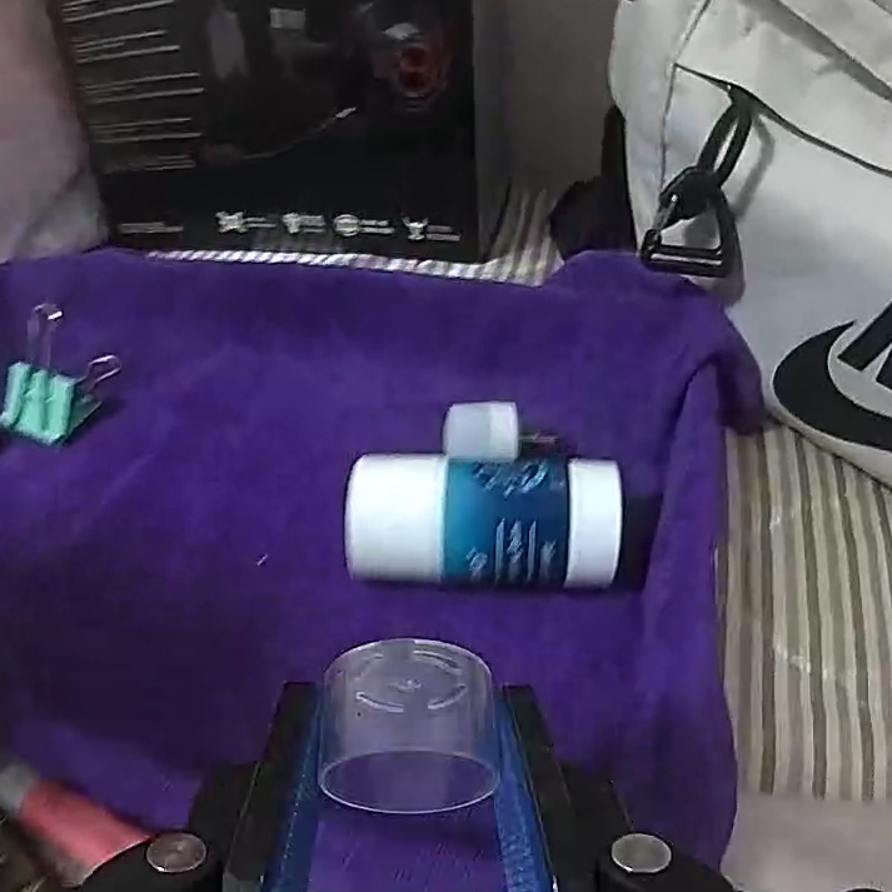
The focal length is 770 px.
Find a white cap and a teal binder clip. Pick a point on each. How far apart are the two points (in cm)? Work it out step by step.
White cap: at (395, 492), depth ~ 21.1 cm
Teal binder clip: at (49, 408), depth ~ 28.6 cm
Difference across the image ~ 14.7 cm
Depth difference = 28.6 - 21.1 = 7.5 cm
Straight-line distance = sqrt(difference across the image**2 + depth difference**2) = sqrt(14.7**2 + 7.5**2) = 16.5 cm
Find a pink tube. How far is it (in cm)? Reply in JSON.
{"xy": [63, 820], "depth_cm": 17.9}
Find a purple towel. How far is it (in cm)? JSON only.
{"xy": [111, 606], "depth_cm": 23.4}
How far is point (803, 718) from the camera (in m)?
0.195
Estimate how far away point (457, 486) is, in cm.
20.9
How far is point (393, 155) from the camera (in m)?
0.322
